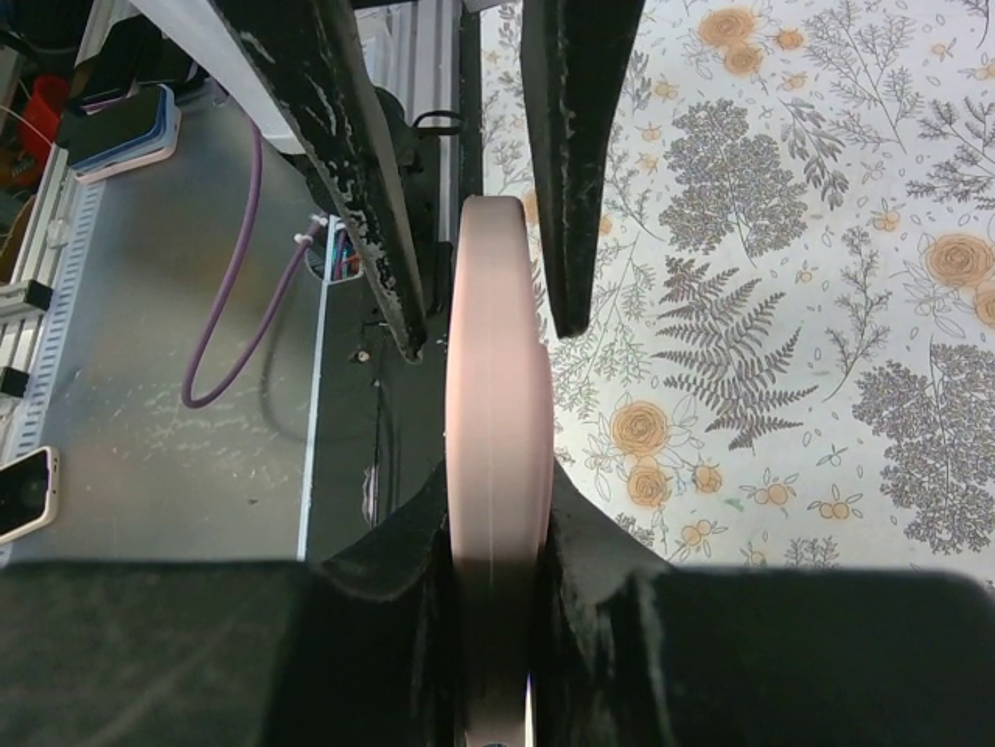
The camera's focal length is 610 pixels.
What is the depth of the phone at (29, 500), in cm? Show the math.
Actual span ≈ 8.1 cm
Opposite edges: (29, 453), (29, 533)
Span in pixels = 533 - 453 = 80 px
Depth = focal length * actual span / span in pixels = 610 * 8.1 / 80 = 61.8 cm
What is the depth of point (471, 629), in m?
0.091
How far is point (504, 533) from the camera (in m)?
0.079
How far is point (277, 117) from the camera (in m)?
0.403
